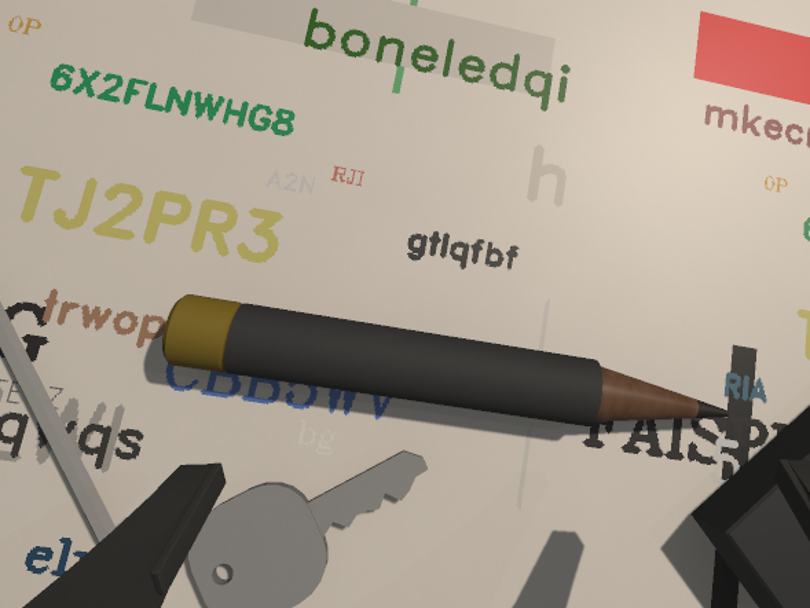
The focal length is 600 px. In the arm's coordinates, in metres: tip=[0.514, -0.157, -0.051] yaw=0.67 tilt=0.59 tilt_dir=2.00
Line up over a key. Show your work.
Key: pixel (283, 539)
Where the gripper would land: (469, 436)
Offset right in the image ≈ -0.038 m
Offset up in the image ≈ -0.019 m
Image right, in the arm's axes = (cos(yaw), sin(yaw)) = (cos(0.67), sin(0.67)) = (0.784, 0.621)
Image up, in the arm's axes = (-sin(yaw), cos(yaw)) = (-0.621, 0.784)
Move = offset right × image right + offset up × image up = -0.038 × (0.784, 0.621) + (-0.019) × (-0.621, 0.784) = (-0.018, -0.038) m
Goal = tip + move = (0.514, -0.157) + (-0.018, -0.038) = (0.496, -0.195) m
Distance to move = √((-0.018)² + (-0.038)²) = 0.042 m
Lined up already (within 0.02 m)? 0.042 ≥ 0.02, so no
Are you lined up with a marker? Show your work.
Marker: pixel (411, 365)
Where the gripper would land: (469, 436)
Offset right in the image ≈ -0.013 m
Offset up in the image ≈ 0.016 m
Image right, in the arm's axes = (cos(yaw), sin(yaw)) = (cos(0.67), sin(0.67)) = (0.784, 0.621)
Image up, in the arm's axes = (-sin(yaw), cos(yaw)) = (-0.621, 0.784)
Move = offset right × image right + offset up × image up = -0.013 × (0.784, 0.621) + 0.016 × (-0.621, 0.784) = (-0.020, 0.004) m
Goal = tip + move = (0.514, -0.157) + (-0.020, 0.004) = (0.494, -0.153) m
Distance to move = √((-0.020)² + 0.004²) = 0.02040 m
Lined up (within 0.02 m)? 0.02040 ≥ 0.02, so no
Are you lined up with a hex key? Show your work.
Hex key: pixel (51, 424)
Where the gripper would land: (469, 436)
Offset right in the image ≈ -0.083 m
Offset up in the image ≈ 0.005 m
Image right, in the arm's axes = (cos(yaw), sin(yaw)) = (cos(0.67), sin(0.67)) = (0.784, 0.621)
Image up, in the arm's axes = (-sin(yaw), cos(yaw)) = (-0.621, 0.784)
Move = offset right × image right + offset up × image up = -0.083 × (0.784, 0.621) + 0.005 × (-0.621, 0.784) = (-0.068, -0.048) m
Goal = tip + move = (0.514, -0.157) + (-0.068, -0.048) = (0.446, -0.205) m
Distance to move = √((-0.068)² + (-0.048)²) = 0.083 m
Lined up (within 0.02 m)? 0.083 ≥ 0.02, so no
